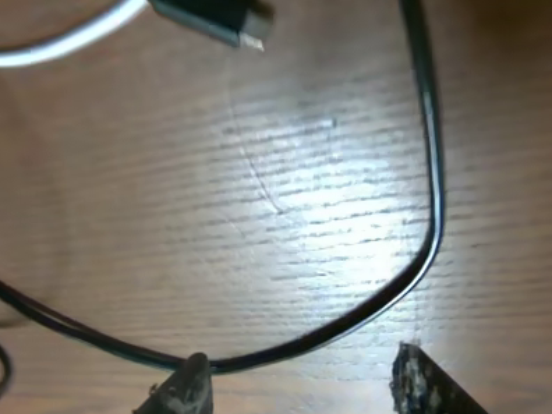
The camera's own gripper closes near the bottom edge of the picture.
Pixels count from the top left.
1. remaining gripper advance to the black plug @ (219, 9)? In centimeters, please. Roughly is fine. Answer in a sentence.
The gripper's remaining advance to be level with the black plug @ (219, 9) is 5 cm.
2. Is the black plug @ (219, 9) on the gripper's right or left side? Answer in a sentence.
With respect to the fingers, the black plug @ (219, 9) is located on the left.
